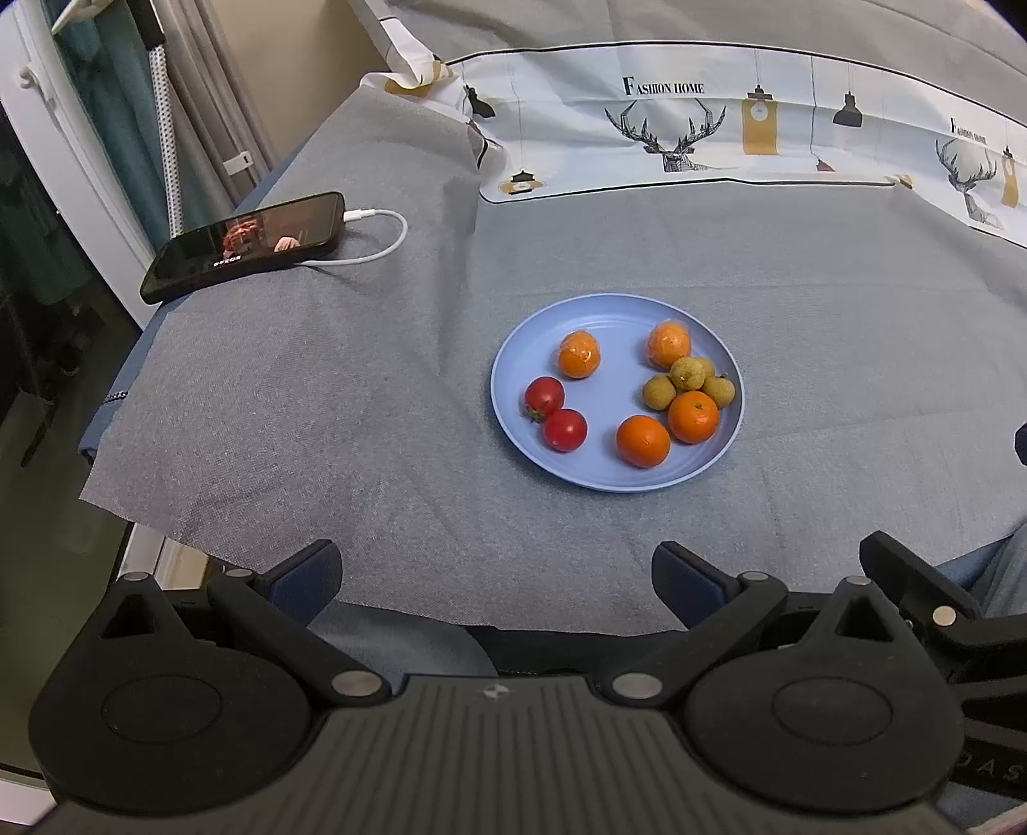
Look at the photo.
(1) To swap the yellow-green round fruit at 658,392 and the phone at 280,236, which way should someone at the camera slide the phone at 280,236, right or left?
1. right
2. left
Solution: 1
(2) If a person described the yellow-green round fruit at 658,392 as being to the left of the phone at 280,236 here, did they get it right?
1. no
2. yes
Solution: 1
